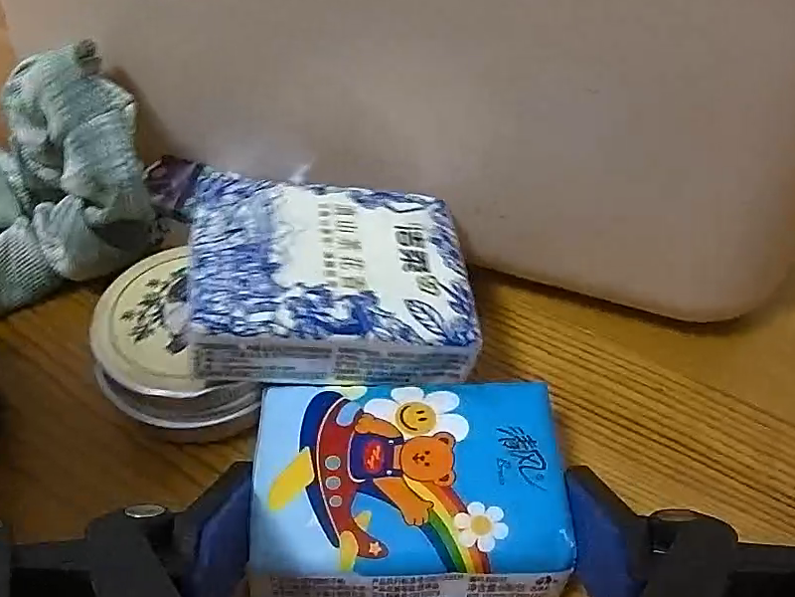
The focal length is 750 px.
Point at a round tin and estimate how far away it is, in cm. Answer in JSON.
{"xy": [143, 346], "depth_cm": 17.2}
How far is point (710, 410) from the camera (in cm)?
19.1
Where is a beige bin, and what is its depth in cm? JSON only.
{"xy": [449, 106], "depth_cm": 17.3}
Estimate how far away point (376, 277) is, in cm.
16.4
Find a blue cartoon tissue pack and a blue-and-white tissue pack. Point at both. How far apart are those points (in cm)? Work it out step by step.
Blue cartoon tissue pack: pixel (409, 495), depth: about 14.5 cm
Blue-and-white tissue pack: pixel (331, 277), depth: about 16.1 cm
Gap in the image plane: about 4.7 cm
Depth gap = 16.1 - 14.5 = 1.6 cm
Straight-line distance = sqrt(gap in the image plane^2 + depth gap^2) = sqrt(4.7^2 + 1.6^2) = 5.0 cm
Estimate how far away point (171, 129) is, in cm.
21.2
